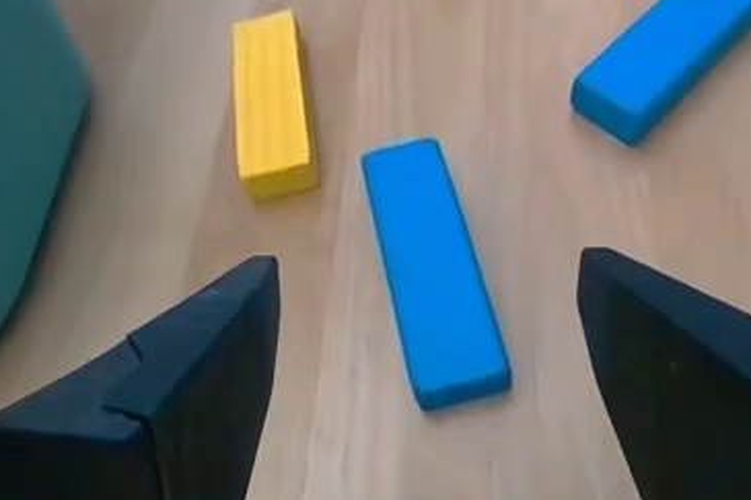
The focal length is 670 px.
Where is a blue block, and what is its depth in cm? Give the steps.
Location: (649, 68)
Edges: (646, 15), (705, 72)
Span in the image = √((705 − 646)² + (72 − 15)²) = 82 px
True span ≈ 2.6 cm
Depth = focal length × true span ÷ span in the image = 670 × 2.6 ÷ 82 = 21.2 cm
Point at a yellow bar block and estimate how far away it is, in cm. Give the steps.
Location: (274, 120)
Edges: (235, 111), (307, 101)
Span in the image = √((307 − 235)² + (111 − 101)²) = 73 px
True span ≈ 2.5 cm
Depth = focal length × true span ÷ span in the image = 670 × 2.5 ÷ 73 = 22.9 cm
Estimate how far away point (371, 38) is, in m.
0.25
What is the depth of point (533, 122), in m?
0.21
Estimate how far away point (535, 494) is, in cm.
15.6
